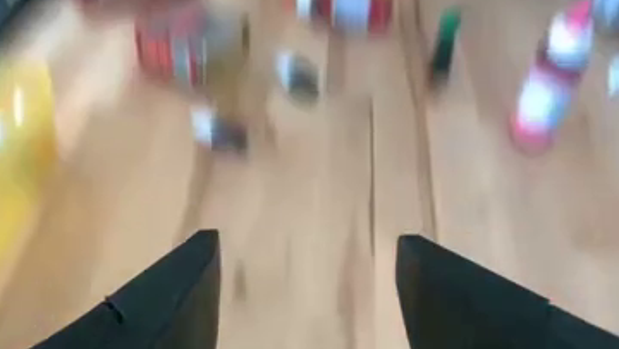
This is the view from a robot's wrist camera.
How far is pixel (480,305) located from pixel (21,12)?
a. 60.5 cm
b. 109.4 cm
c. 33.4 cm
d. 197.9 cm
a
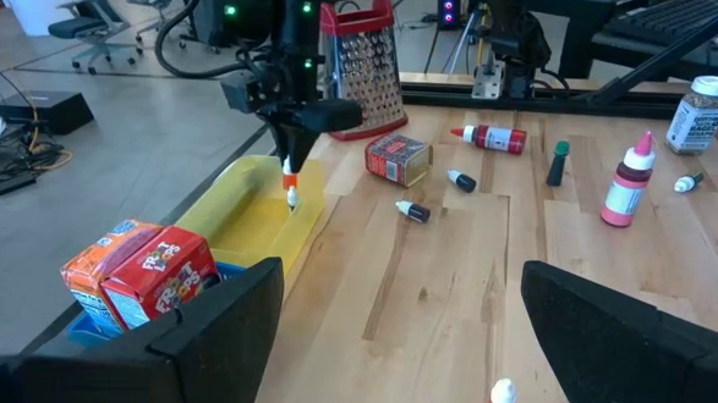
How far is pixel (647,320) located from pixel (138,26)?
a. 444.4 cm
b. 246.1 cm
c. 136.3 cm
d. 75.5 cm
a
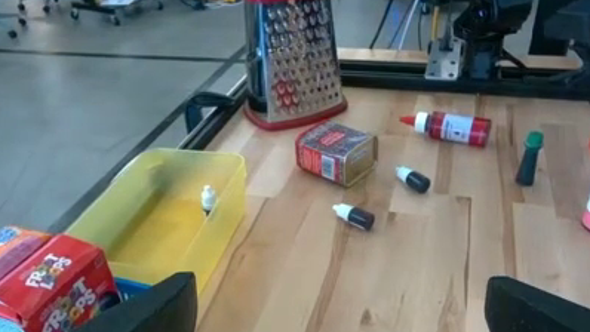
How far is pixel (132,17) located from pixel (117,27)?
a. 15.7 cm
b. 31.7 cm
a
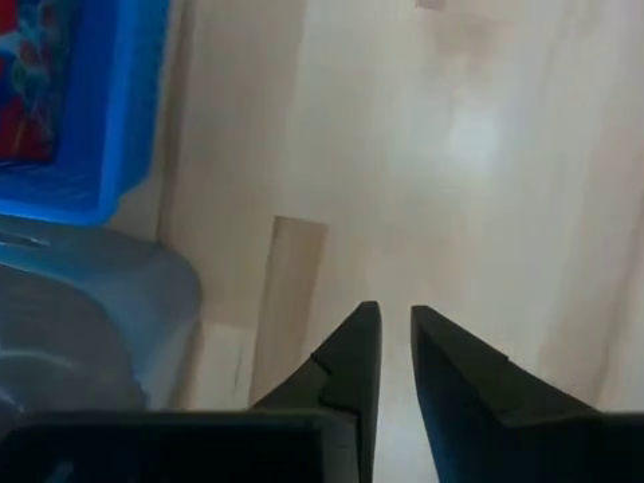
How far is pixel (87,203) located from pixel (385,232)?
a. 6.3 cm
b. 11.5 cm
b
